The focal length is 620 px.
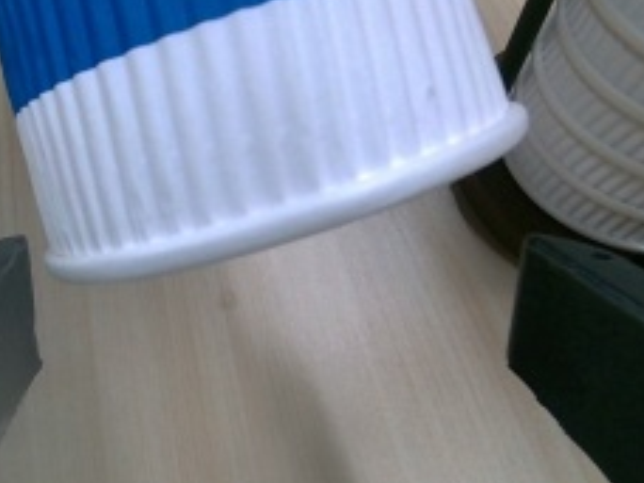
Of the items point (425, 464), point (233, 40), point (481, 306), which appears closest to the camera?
point (233, 40)

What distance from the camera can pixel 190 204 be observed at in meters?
0.06

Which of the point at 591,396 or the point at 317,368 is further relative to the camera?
the point at 317,368

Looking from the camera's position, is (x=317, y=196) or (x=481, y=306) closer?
(x=317, y=196)

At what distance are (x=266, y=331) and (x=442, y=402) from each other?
5.2 cm

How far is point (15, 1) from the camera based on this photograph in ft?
0.22

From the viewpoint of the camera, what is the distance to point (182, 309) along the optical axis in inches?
7.18

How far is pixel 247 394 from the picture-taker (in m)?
0.17

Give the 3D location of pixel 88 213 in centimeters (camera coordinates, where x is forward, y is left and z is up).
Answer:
(6.8, 2.7, 0.3)

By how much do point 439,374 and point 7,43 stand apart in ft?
0.48

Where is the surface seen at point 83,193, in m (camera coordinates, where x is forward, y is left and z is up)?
(0.068, 0.028, 0.006)

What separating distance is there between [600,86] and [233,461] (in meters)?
0.13

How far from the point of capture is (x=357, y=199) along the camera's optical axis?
0.06 m

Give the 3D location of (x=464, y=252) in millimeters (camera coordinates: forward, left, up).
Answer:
(202, -43, -3)

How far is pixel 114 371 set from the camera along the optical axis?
17.1cm

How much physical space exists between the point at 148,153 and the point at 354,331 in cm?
12.9

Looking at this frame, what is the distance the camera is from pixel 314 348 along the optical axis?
181mm

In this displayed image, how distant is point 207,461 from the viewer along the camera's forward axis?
16.3 cm

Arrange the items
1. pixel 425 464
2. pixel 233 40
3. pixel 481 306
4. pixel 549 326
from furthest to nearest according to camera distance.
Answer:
pixel 481 306, pixel 425 464, pixel 549 326, pixel 233 40

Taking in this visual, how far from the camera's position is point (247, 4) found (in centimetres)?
6.1

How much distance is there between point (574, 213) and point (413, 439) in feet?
0.26

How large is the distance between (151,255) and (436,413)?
0.425ft

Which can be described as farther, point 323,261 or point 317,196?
point 323,261
